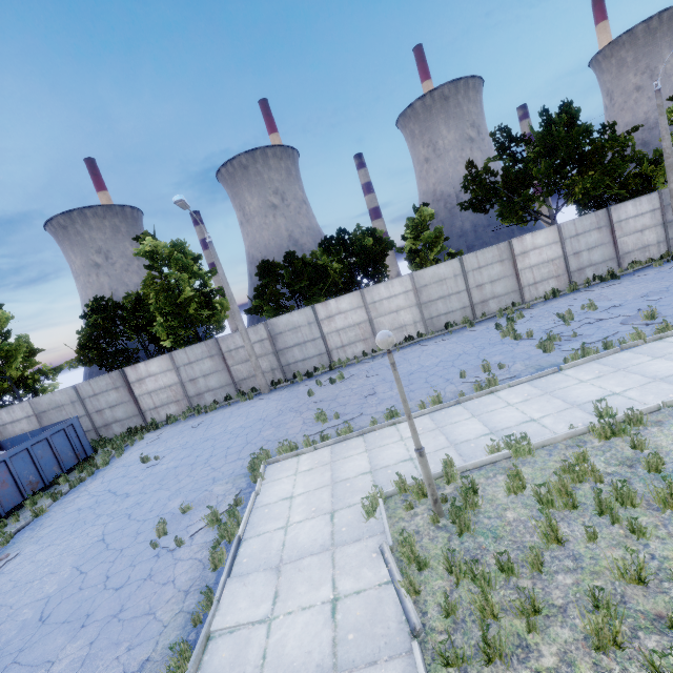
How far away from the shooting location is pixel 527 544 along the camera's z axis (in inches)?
193

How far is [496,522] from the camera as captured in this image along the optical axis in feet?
17.9

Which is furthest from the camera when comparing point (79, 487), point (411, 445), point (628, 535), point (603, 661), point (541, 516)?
point (79, 487)

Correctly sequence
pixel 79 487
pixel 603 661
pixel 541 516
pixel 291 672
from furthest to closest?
pixel 79 487 > pixel 541 516 > pixel 291 672 > pixel 603 661

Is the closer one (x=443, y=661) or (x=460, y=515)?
(x=443, y=661)

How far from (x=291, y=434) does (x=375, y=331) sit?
30.8 ft

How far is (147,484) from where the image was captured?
11609 mm

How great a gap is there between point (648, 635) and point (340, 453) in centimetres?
663

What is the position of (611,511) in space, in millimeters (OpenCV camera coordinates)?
(3875, 2467, 4742)

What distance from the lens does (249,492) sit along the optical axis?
29.1ft

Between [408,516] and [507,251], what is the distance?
1716 cm

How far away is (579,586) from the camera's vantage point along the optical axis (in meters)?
4.15

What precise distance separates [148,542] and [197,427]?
8650 millimetres

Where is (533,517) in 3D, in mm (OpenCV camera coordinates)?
(2877, 2647, 4910)

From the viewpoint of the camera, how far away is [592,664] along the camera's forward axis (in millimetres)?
3418

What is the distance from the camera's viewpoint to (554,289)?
1833 cm

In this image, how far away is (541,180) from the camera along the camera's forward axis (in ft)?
68.1

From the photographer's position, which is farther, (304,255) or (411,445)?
(304,255)

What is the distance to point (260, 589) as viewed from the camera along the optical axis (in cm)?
565

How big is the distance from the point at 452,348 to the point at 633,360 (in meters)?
6.93

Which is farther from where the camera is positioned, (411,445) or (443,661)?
(411,445)

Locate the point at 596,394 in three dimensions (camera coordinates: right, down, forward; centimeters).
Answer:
(624, 140, 807)

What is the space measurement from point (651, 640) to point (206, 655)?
18.0 feet
